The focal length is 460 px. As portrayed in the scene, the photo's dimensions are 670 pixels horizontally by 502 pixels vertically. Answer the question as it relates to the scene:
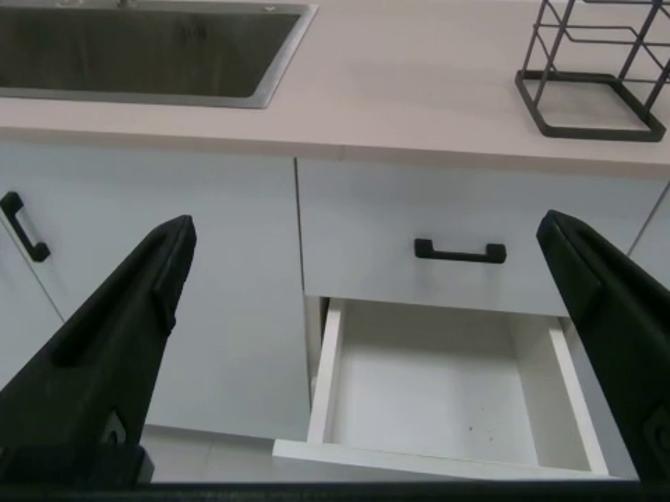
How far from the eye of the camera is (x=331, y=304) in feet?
2.06

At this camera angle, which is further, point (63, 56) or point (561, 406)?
point (63, 56)

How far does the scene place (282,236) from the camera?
0.53 meters

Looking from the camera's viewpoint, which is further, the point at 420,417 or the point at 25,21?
the point at 25,21

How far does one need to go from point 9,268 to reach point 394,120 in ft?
1.80

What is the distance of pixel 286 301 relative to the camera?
0.60m

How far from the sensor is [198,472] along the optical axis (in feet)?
2.96

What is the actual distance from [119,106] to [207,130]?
4.80 inches

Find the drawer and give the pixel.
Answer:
(452,384)

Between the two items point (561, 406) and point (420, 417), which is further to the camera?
point (420, 417)

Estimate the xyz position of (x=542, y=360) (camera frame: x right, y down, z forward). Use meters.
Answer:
(0.284, 0.151, 0.621)

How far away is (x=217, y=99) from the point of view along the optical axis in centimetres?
50.6

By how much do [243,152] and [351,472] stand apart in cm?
33.2

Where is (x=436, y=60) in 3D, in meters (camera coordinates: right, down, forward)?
(0.135, -0.255, 0.614)

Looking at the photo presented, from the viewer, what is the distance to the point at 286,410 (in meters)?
0.78

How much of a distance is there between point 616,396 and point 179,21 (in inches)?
34.82

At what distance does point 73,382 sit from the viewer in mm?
75

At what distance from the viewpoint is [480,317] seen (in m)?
0.78
